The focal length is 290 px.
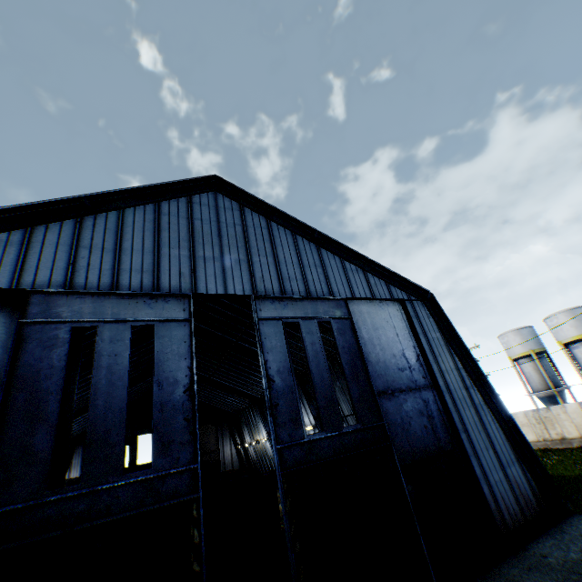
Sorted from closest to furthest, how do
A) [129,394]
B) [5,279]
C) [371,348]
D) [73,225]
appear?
[5,279] → [73,225] → [371,348] → [129,394]

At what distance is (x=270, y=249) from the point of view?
44.3ft

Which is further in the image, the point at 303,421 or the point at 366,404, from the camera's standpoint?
the point at 366,404

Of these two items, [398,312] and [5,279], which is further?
[398,312]

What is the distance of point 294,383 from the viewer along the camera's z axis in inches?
415

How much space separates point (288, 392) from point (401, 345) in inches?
258

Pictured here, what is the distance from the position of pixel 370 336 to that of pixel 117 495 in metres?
10.5

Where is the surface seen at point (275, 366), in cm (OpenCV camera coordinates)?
(-58, 275, 1055)

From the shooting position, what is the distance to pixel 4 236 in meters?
9.15

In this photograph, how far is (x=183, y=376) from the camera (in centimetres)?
915

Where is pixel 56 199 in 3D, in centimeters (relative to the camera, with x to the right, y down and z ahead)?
(-811, -317, 1008)

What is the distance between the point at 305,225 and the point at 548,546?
52.2 feet

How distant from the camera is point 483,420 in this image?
13703mm

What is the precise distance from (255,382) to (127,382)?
90.9ft

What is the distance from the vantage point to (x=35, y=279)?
8914mm

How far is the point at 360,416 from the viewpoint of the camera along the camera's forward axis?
1098cm

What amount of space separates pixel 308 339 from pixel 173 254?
630 cm

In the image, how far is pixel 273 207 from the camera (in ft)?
47.6

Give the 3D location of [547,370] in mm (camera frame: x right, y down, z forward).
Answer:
(30788, 9536, 34875)

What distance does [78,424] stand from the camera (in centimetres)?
3531

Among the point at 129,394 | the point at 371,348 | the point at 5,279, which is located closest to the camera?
the point at 5,279

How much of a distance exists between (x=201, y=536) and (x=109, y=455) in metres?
3.14

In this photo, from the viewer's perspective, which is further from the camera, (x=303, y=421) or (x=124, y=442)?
(x=303, y=421)
